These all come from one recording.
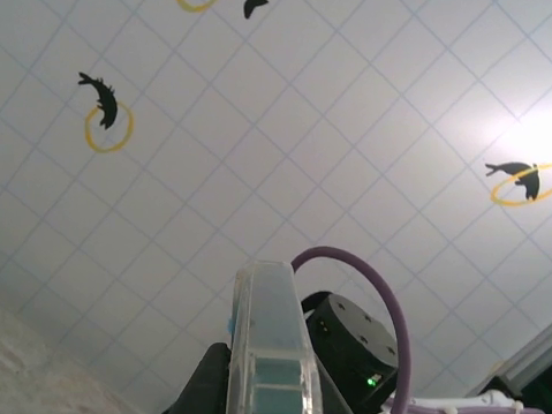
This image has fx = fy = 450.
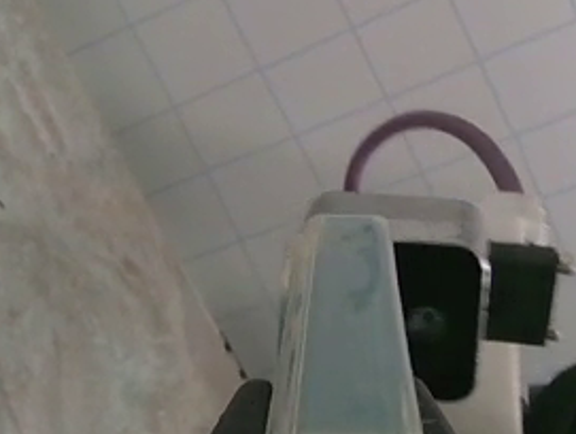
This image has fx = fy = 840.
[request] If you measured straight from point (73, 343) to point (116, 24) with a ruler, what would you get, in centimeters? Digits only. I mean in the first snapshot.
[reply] 50.5
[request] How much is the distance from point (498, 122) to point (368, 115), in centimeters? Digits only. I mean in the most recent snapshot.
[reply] 10.6
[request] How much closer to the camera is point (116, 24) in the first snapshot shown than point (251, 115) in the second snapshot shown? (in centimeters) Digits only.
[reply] 9.9
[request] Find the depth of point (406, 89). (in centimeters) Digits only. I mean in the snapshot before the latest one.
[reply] 66.4
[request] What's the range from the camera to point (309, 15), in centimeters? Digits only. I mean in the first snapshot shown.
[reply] 63.1
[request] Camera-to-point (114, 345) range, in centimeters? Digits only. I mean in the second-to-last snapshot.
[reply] 73.4
